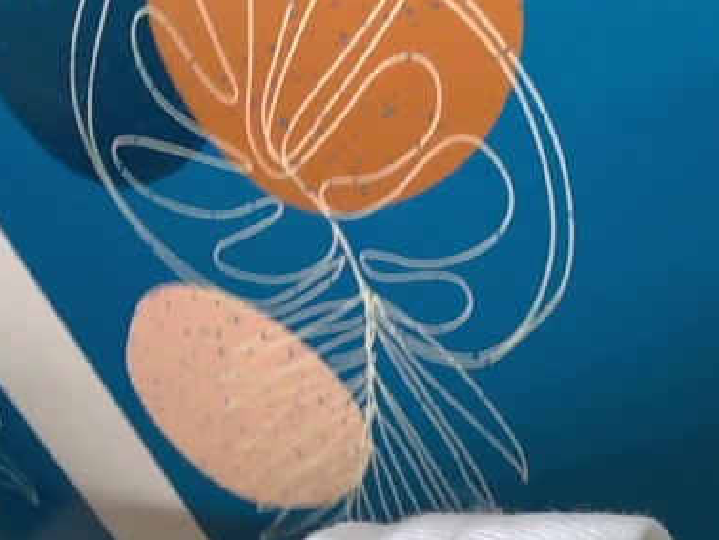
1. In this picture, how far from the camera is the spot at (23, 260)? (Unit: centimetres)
The spot at (23, 260) sits 46.9 centimetres from the camera.
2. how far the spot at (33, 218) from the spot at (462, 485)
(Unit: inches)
The distance of the spot at (33, 218) from the spot at (462, 485) is about 11.3 inches.
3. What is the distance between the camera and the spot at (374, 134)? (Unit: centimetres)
The depth of the spot at (374, 134) is 30.4 centimetres.
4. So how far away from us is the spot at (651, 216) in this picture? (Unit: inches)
From the viewpoint of this photo, the spot at (651, 216) is 10.5 inches away.
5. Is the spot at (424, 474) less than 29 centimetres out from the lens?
no
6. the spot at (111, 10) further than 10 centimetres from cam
yes
